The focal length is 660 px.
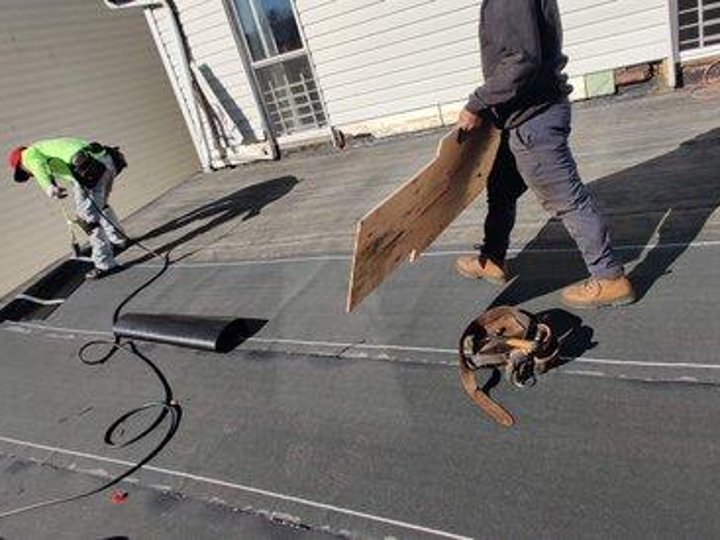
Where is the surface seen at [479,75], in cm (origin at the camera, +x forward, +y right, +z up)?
(687, 124, 202)

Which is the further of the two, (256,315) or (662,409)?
(256,315)

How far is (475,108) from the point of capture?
10.1ft

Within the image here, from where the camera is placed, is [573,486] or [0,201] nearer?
[573,486]

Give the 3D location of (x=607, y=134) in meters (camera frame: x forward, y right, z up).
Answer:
(5.69, 2.14, 1.17)

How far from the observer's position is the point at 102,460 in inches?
133

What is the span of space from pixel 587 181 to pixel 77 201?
460cm

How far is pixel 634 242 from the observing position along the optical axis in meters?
3.72

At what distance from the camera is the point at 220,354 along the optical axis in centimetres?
405

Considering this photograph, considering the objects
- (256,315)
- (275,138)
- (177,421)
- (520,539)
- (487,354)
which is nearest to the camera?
(520,539)

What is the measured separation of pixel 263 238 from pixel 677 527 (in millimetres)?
4369

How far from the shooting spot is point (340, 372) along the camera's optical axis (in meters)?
3.45

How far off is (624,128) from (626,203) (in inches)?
69.8

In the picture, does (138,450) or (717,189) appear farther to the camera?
(717,189)

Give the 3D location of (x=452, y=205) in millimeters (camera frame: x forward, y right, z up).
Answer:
(3467, 484, 339)

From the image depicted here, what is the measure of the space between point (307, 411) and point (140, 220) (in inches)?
211

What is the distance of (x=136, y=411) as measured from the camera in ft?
12.2

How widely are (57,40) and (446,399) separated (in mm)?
10407

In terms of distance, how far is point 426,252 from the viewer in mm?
4427

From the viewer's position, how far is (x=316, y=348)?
3745mm

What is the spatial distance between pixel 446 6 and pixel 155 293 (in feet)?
13.2

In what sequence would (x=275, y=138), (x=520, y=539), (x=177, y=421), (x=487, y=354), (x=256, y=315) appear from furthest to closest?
(x=275, y=138) > (x=256, y=315) > (x=177, y=421) > (x=487, y=354) > (x=520, y=539)

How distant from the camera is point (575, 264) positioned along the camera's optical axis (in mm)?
3693
